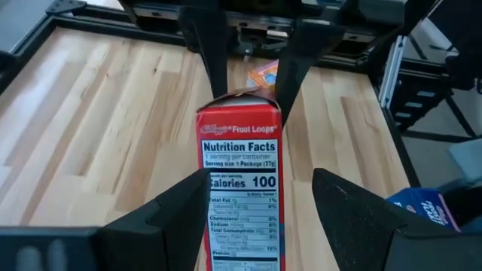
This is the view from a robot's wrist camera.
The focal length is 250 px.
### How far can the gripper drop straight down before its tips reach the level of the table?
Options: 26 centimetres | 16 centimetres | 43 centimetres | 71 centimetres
26 centimetres

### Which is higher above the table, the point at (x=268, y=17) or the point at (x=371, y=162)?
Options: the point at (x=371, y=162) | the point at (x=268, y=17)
the point at (x=268, y=17)

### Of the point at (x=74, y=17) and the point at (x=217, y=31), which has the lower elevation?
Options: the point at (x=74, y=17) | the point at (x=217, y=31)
the point at (x=74, y=17)

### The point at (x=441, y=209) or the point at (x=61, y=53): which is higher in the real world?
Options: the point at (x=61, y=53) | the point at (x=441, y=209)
the point at (x=441, y=209)

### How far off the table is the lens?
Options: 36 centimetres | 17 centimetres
36 centimetres

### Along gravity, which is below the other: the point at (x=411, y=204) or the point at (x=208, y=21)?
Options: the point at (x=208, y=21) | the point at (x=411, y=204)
the point at (x=411, y=204)

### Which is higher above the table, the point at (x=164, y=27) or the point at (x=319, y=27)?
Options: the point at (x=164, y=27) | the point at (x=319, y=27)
the point at (x=319, y=27)

